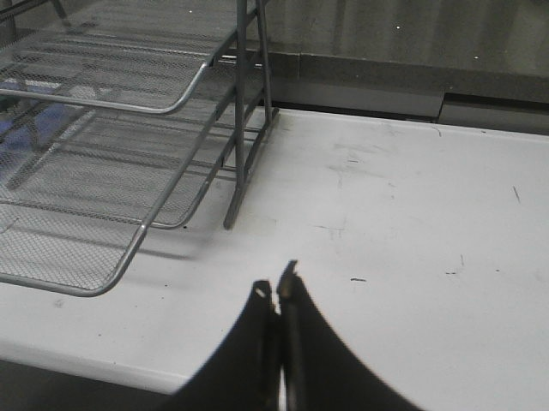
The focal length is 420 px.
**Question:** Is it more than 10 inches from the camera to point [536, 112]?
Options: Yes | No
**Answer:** Yes

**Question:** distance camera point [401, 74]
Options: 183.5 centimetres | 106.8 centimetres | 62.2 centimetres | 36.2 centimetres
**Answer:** 62.2 centimetres

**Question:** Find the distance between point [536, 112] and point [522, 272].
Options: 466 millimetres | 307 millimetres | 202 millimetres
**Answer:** 307 millimetres

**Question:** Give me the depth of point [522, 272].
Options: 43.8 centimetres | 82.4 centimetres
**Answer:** 43.8 centimetres

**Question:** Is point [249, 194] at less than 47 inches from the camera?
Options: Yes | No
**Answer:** Yes

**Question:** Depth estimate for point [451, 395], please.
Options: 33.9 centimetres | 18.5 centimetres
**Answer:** 33.9 centimetres

